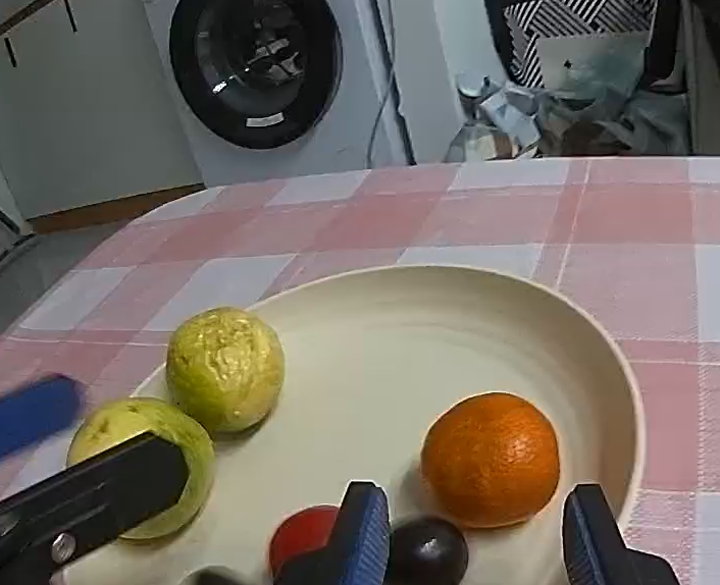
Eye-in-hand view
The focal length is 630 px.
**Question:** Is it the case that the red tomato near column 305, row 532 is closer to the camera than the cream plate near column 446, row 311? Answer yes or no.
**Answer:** Yes.

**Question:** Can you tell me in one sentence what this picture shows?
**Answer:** A cream plate holding an orange citrus fruit, two yellow-green fruits and small red and dark round items sits on a pink and white checked tablecloth, with gripper jaws in the foreground and a washing machine behind.

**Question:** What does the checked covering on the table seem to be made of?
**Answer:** Fabric, by the look of it

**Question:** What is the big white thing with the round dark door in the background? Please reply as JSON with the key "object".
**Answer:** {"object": "washing machine"}

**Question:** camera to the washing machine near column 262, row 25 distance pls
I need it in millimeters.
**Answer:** 1438

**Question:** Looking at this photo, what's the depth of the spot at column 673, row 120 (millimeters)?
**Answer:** 1408

